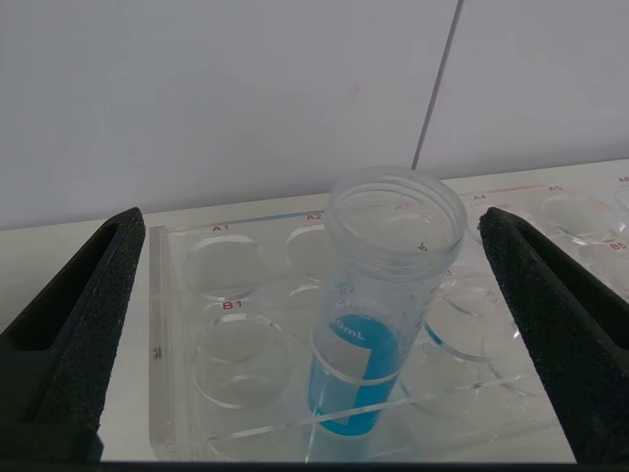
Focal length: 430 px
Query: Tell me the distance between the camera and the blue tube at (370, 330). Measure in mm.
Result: 107
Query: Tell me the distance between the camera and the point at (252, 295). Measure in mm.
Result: 168
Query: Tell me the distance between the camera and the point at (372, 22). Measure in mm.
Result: 234
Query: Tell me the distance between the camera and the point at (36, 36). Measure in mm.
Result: 188
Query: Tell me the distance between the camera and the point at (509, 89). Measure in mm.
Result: 295
